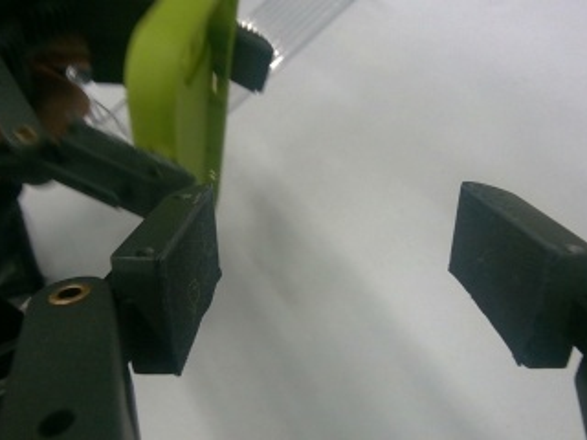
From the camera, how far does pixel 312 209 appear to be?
27.6cm

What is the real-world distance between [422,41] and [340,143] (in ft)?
0.350

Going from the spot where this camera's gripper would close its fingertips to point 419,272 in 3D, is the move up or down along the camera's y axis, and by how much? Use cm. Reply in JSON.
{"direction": "down", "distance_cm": 2.4}

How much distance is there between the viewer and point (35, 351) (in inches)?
2.37

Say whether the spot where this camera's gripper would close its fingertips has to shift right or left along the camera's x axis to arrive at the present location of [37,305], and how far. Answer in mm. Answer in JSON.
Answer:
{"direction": "left", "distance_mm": 57}

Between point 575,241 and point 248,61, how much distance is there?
150mm

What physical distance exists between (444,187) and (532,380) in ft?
0.377

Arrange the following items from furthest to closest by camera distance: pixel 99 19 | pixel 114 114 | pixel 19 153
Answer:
1. pixel 114 114
2. pixel 99 19
3. pixel 19 153

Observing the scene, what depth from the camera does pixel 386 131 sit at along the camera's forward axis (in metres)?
0.280

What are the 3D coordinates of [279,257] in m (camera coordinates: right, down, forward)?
(-0.009, 0.025, 0.270)

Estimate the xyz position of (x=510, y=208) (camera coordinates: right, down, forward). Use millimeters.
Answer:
(49, -3, 88)

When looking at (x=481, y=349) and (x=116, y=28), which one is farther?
(x=481, y=349)

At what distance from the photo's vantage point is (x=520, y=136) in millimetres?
238

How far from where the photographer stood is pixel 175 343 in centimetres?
7.8

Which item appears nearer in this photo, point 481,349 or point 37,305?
point 37,305

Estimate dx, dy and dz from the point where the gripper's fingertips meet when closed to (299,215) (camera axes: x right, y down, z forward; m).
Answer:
(-0.008, -0.010, 0.166)

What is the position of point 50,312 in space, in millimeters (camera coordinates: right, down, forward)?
(-41, 16, 68)

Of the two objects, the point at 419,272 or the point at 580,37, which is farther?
the point at 580,37

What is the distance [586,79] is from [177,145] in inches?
9.75

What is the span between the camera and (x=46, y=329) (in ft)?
0.212

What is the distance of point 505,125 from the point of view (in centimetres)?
24.5

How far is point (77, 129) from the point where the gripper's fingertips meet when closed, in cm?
8.2

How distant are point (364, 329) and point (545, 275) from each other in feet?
0.533

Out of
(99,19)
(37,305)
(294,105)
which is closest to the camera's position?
(37,305)

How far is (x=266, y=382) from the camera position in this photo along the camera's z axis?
0.774 feet

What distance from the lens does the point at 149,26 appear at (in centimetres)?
12.5

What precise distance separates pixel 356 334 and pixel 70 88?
0.623ft
